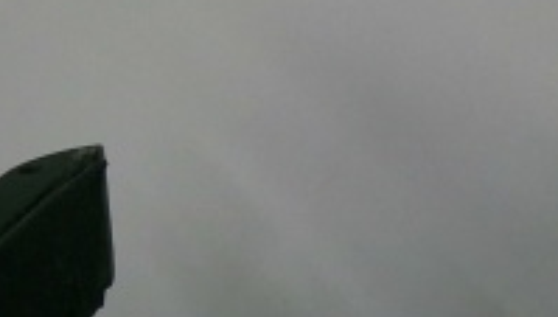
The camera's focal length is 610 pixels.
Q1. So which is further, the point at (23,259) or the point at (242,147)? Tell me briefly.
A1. The point at (242,147), it's more distant.

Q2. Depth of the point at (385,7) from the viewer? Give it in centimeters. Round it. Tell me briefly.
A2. It's roughly 18cm from the lens.

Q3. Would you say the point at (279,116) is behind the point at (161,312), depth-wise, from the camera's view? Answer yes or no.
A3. Yes.

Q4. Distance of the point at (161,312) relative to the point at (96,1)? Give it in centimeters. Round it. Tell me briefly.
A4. Best guess: 10cm.

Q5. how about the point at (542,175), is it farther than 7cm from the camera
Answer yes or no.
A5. Yes.

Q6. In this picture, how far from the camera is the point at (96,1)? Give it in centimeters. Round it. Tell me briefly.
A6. 19cm from the camera.

